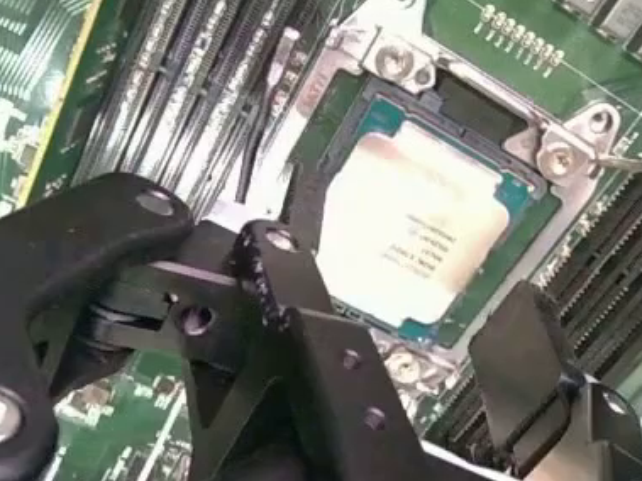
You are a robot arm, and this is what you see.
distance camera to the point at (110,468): 21.8 centimetres
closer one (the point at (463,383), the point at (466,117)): the point at (466,117)
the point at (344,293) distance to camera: 17.8 centimetres
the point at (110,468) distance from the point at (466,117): 15.7 centimetres
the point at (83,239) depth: 9.1 centimetres
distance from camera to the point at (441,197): 16.5 centimetres
